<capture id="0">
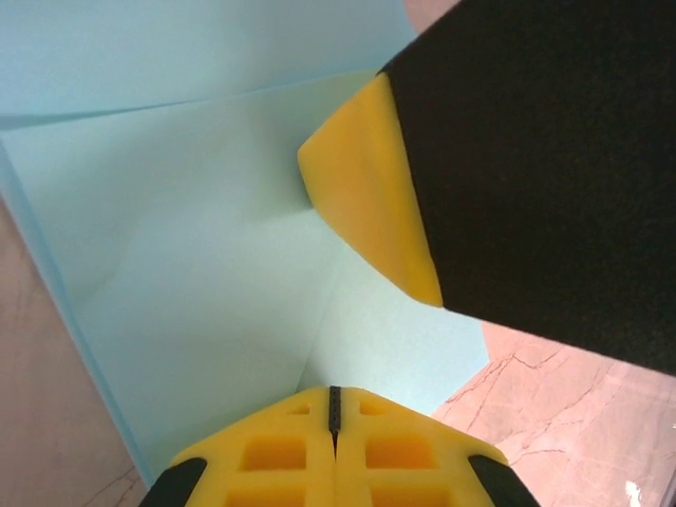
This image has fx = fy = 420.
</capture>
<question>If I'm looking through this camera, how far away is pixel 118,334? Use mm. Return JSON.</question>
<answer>{"estimate_mm": 70}</answer>
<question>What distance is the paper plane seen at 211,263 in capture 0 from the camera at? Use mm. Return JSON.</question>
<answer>{"estimate_mm": 79}</answer>
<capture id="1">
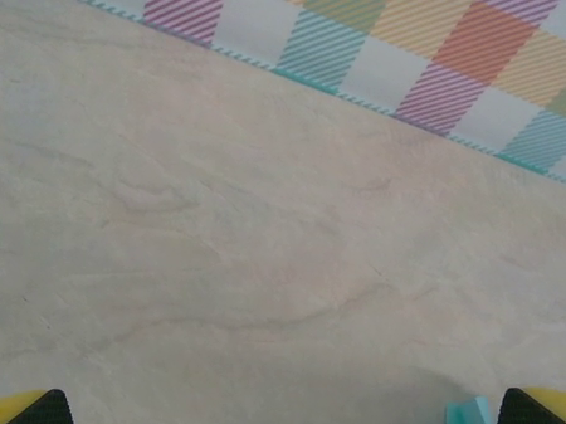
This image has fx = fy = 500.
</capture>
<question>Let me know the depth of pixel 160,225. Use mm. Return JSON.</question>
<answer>{"estimate_mm": 431}</answer>
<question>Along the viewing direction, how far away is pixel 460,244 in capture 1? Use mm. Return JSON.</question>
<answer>{"estimate_mm": 561}</answer>
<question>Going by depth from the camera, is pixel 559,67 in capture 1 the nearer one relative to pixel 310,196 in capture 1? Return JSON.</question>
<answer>{"estimate": false}</answer>
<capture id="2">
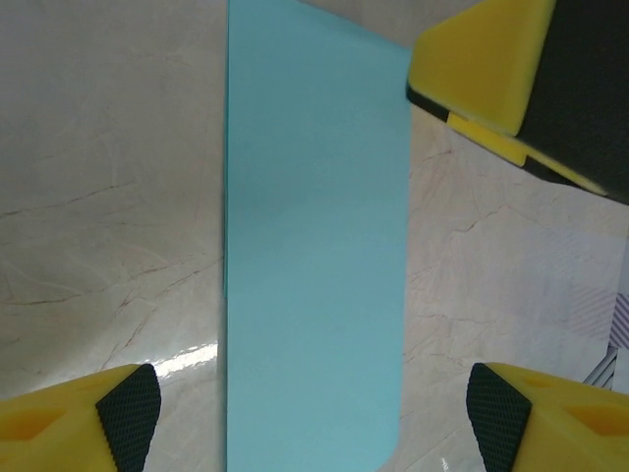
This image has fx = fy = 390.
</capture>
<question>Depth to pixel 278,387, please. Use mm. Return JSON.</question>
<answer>{"estimate_mm": 151}</answer>
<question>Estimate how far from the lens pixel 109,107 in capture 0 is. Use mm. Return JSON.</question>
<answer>{"estimate_mm": 68}</answer>
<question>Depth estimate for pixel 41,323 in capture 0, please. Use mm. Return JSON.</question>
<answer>{"estimate_mm": 64}</answer>
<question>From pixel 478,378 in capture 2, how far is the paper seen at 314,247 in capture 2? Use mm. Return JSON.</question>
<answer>{"estimate_mm": 79}</answer>
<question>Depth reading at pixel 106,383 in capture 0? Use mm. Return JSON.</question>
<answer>{"estimate_mm": 70}</answer>
